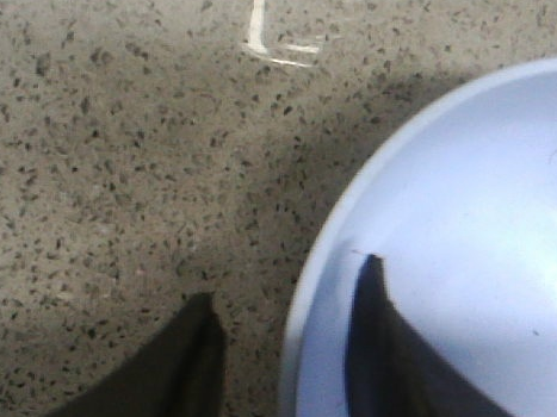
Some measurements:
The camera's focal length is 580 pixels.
1. Is the separation between pixel 488,325 and the camera under 0.2 m?
Yes
2. For this image, determine the depth of pixel 308,168. Give it in meters. Leave out the unit.
0.159
3. Judge whether pixel 545,199 lies more than 0.22 m away from the camera.
No
